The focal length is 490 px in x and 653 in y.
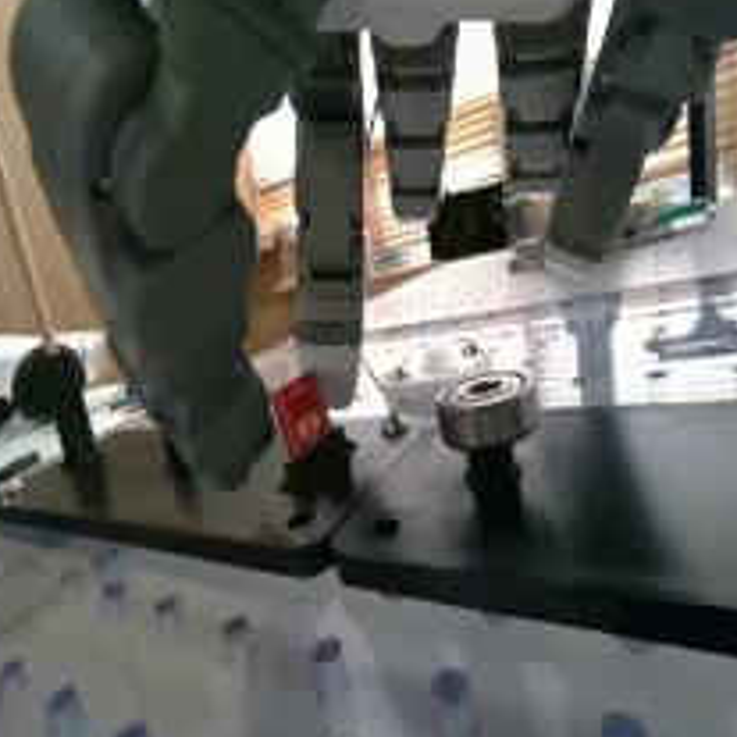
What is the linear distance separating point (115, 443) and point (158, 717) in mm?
185

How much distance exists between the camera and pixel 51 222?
92.16 inches

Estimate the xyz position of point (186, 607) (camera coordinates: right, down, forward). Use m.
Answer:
(-0.044, 0.043, 0.118)

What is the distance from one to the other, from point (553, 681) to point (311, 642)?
46 millimetres

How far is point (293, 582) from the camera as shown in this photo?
115 mm

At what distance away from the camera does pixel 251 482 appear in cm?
15.5

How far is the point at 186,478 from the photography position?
174mm

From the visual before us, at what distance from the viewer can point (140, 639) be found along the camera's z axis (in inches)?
4.38

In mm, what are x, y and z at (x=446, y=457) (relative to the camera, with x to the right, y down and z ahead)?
(22, 19, 135)

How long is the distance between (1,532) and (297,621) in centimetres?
16.8

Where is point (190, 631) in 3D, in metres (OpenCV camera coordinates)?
(-0.040, 0.044, 0.109)

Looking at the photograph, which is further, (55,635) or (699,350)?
(699,350)

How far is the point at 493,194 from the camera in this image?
2375 millimetres

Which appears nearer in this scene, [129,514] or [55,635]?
[55,635]

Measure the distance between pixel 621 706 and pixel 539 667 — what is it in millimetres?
12

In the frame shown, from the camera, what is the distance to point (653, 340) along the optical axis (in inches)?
7.82

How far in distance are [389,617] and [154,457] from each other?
0.15 meters

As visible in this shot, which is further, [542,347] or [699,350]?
[542,347]

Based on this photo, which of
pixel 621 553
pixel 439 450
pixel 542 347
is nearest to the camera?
pixel 621 553

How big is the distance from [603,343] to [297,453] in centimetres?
14.3

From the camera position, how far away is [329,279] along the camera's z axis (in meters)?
0.14

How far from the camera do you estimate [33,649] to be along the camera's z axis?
0.12 metres

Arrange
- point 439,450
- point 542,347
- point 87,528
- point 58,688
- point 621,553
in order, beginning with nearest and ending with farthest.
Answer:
point 621,553 → point 58,688 → point 439,450 → point 87,528 → point 542,347
